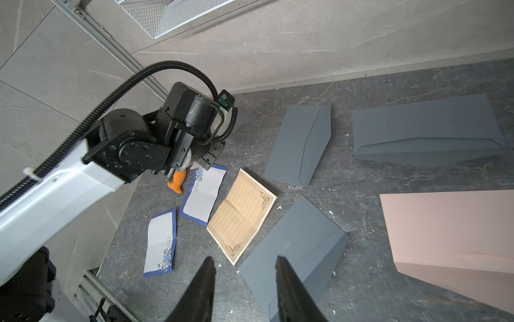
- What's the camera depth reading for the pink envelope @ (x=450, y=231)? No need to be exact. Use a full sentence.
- The photo places the pink envelope at a depth of 29 centimetres.
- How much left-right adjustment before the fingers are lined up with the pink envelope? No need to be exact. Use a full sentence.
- The left/right displacement of the pink envelope relative to the tool tip is 33 centimetres to the right.
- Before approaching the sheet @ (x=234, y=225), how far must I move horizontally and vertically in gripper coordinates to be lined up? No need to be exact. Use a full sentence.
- The in-plane displacement from the gripper axis to the sheet @ (x=234, y=225) amounts to 4 centimetres to the left and 26 centimetres down.
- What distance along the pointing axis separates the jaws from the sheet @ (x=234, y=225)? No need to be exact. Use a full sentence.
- Projected onto the approach axis, the distance from the fingertips to the sheet @ (x=234, y=225) comes to 29 centimetres.
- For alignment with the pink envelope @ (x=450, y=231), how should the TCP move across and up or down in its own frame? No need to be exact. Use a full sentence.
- Aligning the claw with the pink envelope @ (x=450, y=231) in gripper coordinates takes 33 centimetres to the right and 14 centimetres down.
